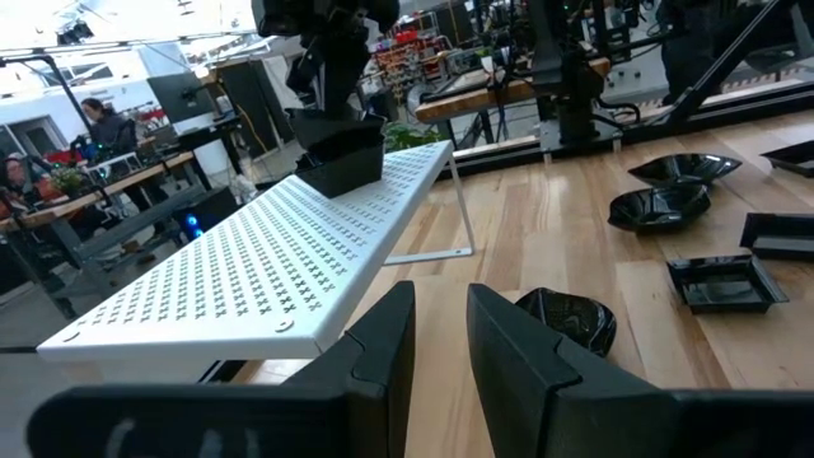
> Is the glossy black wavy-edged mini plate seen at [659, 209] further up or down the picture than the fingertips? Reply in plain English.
In the picture, the glossy black wavy-edged mini plate seen at [659, 209] appears further up.
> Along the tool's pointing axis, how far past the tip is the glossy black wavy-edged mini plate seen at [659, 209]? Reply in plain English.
308 mm along the approach axis.
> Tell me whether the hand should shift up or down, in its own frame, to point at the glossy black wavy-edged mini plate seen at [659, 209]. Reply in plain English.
Move down.
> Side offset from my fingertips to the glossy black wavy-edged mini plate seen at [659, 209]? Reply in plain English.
Probably 246 mm to the right.
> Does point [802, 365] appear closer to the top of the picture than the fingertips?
No.
